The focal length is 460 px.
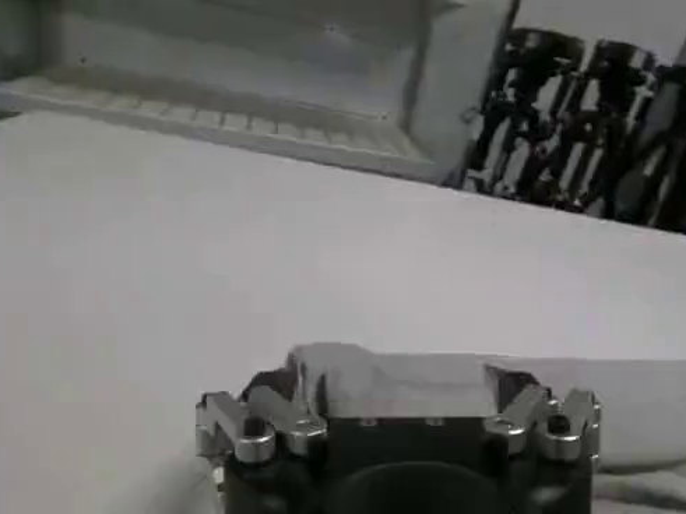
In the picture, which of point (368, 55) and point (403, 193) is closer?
point (403, 193)

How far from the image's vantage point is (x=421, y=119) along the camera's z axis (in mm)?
1207

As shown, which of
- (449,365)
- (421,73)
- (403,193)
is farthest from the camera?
(421,73)

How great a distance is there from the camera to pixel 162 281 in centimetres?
33.7

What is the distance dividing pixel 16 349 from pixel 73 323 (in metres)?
0.033

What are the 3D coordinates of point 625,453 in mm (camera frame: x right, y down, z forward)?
(167, 116, 262)

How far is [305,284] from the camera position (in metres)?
0.373

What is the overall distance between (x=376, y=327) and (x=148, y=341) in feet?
0.499

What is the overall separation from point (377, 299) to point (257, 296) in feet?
0.316

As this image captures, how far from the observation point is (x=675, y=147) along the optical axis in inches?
50.68

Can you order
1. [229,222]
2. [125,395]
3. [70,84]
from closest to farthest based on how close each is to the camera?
[125,395] < [229,222] < [70,84]

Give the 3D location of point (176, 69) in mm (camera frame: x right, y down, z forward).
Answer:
(-437, -495, 1237)

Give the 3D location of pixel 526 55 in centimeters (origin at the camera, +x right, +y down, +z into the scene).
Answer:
(46.2, -50.9, 114.2)

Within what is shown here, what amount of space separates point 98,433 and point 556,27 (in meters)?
1.785

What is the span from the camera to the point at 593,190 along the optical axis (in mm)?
1409

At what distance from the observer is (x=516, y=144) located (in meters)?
1.159

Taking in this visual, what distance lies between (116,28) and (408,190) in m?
0.972

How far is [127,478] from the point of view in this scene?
20.2 cm

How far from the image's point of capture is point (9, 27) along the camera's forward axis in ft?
3.304

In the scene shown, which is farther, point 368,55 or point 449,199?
point 368,55

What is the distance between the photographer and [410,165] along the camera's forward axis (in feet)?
3.378

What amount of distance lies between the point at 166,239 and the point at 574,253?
46.3 cm

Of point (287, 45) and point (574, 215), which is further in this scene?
point (287, 45)
